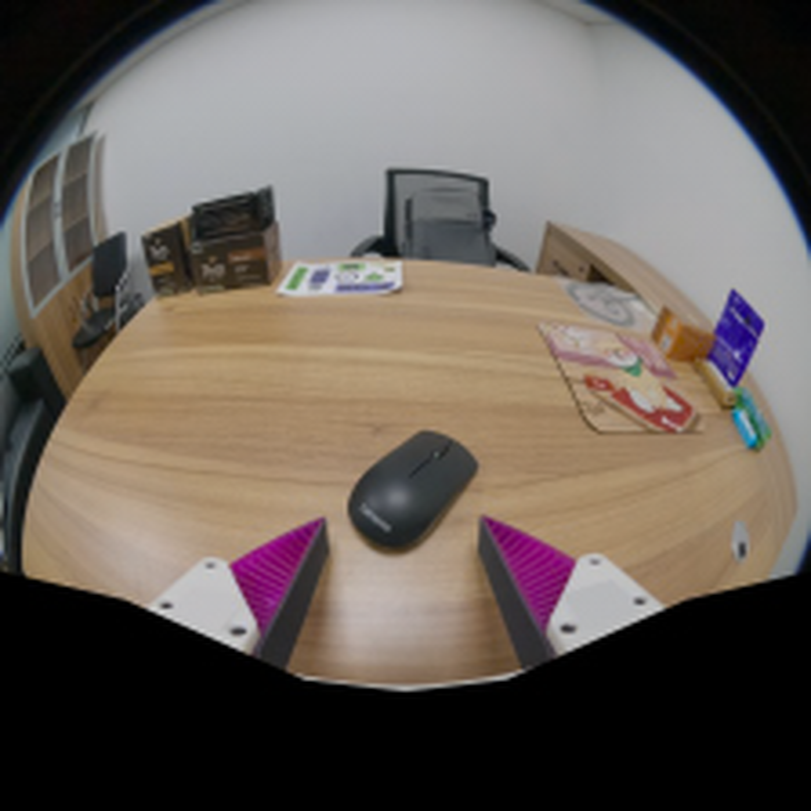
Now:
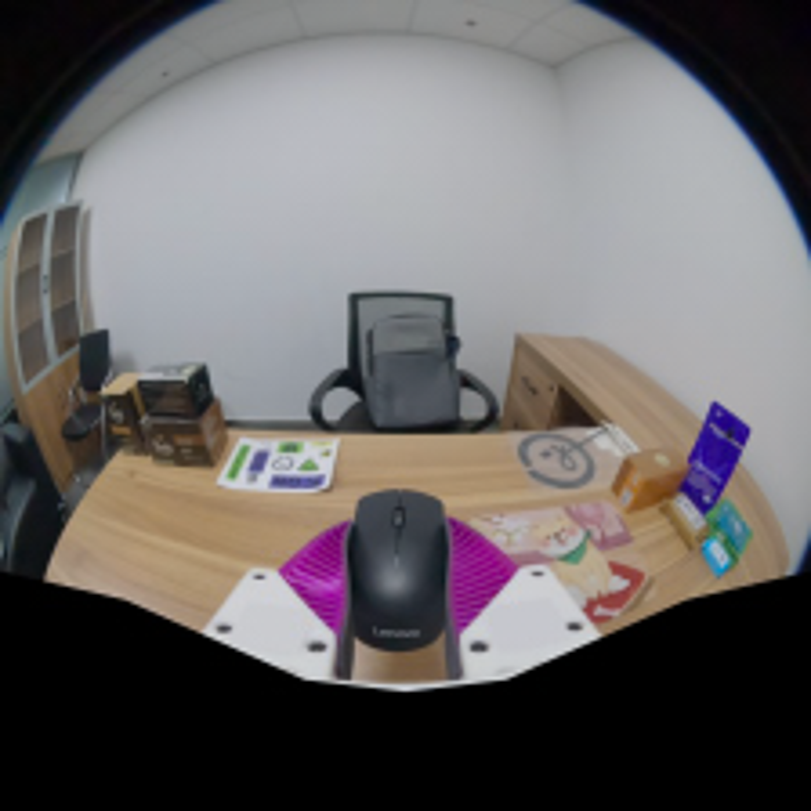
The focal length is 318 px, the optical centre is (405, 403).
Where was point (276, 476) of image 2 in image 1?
[341, 284]
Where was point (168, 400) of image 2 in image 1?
[226, 218]
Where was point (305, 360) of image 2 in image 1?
[333, 238]
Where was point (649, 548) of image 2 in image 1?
[691, 391]
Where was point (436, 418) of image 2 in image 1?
hidden
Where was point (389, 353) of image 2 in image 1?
[427, 220]
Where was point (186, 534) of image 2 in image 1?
[241, 336]
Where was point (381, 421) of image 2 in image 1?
hidden
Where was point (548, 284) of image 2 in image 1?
[577, 187]
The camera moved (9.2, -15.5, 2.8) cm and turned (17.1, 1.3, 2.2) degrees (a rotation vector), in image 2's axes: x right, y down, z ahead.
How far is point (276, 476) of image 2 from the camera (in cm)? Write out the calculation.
Same point in image 1: (341, 284)
Lens distortion: too large to triangulate
Estimated depth ≈ 47.8 cm
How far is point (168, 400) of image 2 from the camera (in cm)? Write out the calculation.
Same point in image 1: (226, 218)
Lens distortion: too large to triangulate
Estimated depth ≈ 41.0 cm
